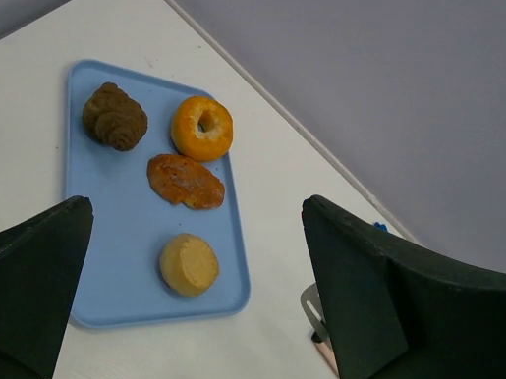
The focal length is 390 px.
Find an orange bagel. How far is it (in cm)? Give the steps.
Position in the image: (201, 131)
Edges: (201, 96), (201, 161)
Span in pixels = 161 − 96 = 65 px
Real span ≈ 8.8 cm
Depth = focal length × real span / span in pixels = 390 × 8.8 / 65 = 52.8 cm
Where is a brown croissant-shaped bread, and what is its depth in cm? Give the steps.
Position in the image: (114, 118)
Edges: (89, 98), (139, 139)
Span in pixels = √((139 − 89)² + (139 − 98)²) = 65 px
Real span ≈ 7.0 cm
Depth = focal length × real span / span in pixels = 390 × 7.0 / 65 = 42.0 cm
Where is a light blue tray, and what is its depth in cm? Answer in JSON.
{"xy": [123, 290], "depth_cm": 38.5}
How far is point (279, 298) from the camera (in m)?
0.50
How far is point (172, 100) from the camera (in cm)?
53.0
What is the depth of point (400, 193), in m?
0.69
